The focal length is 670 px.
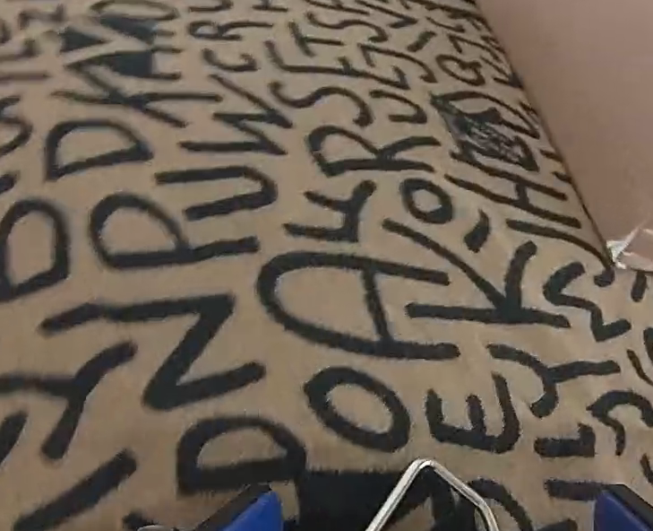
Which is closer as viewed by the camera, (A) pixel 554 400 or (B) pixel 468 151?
(A) pixel 554 400

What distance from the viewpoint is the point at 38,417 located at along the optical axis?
15.5 centimetres

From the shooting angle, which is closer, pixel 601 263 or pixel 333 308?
pixel 333 308

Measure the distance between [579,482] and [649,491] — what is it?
0.030 m

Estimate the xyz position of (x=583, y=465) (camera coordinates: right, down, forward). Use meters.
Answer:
(0.081, 0.063, 0.195)

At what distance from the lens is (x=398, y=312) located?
0.703ft

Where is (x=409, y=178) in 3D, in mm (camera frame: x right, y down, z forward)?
(32, -34, 263)

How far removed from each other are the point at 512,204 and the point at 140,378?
6.88 inches

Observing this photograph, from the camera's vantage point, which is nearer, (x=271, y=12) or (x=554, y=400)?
(x=554, y=400)

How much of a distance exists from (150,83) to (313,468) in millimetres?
168

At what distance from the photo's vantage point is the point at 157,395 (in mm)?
170

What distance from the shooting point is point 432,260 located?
236 millimetres

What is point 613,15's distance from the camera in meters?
0.284

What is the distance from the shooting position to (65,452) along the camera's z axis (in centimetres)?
15.2

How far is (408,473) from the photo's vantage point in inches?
6.93

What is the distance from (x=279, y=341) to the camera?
0.193 meters

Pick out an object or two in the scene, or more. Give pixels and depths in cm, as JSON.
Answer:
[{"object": "blanket", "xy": [58, 270], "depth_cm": 18.7}]

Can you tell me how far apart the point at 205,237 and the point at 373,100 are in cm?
12.2
